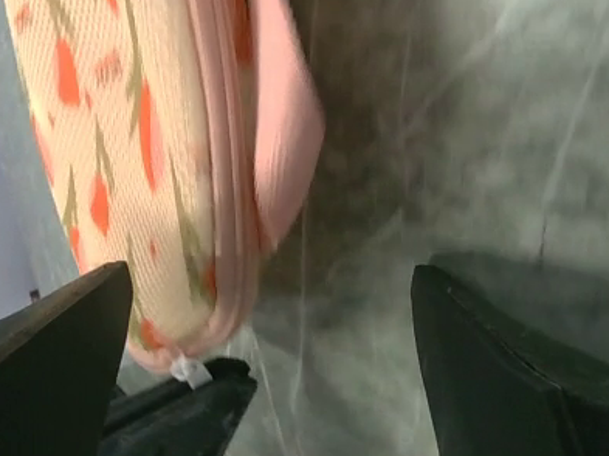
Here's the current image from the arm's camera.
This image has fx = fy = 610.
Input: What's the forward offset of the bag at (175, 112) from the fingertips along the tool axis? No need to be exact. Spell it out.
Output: one inch
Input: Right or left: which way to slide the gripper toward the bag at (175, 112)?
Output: left
